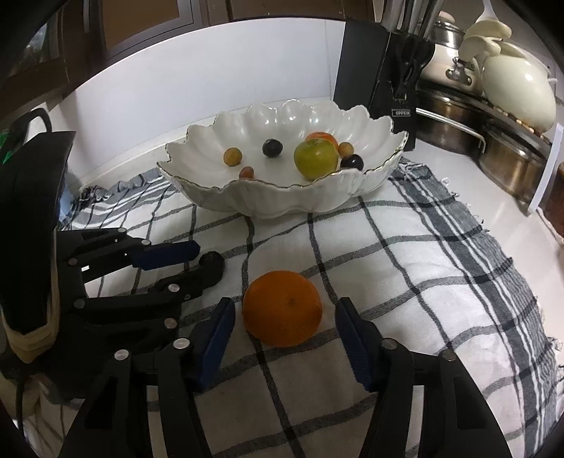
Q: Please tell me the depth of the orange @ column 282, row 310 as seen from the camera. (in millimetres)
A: 111 millimetres
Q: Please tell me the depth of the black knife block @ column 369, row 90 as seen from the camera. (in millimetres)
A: 243 millimetres
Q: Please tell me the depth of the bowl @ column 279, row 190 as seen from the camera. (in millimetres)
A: 138 millimetres
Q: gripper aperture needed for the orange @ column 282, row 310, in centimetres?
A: 4.5 centimetres
